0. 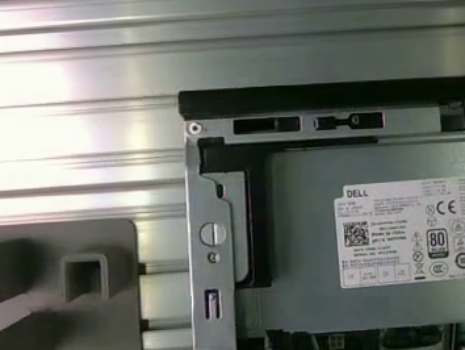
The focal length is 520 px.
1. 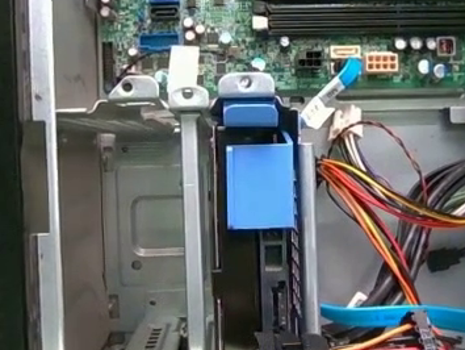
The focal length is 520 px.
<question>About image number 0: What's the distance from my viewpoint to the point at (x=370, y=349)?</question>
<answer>~35.0 cm</answer>
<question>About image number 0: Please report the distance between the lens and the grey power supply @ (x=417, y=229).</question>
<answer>~21.5 cm</answer>
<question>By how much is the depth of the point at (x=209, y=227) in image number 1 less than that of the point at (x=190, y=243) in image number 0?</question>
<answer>3.4 cm</answer>
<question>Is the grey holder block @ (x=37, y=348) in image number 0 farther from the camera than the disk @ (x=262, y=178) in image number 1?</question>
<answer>yes</answer>
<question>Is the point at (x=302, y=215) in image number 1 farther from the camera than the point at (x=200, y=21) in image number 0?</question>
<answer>no</answer>
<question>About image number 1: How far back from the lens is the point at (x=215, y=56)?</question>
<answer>~29.7 cm</answer>
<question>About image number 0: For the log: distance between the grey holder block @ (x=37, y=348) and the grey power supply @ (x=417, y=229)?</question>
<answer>~26.2 cm</answer>
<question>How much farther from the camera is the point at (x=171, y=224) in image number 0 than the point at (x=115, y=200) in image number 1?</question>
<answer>6.1 cm</answer>
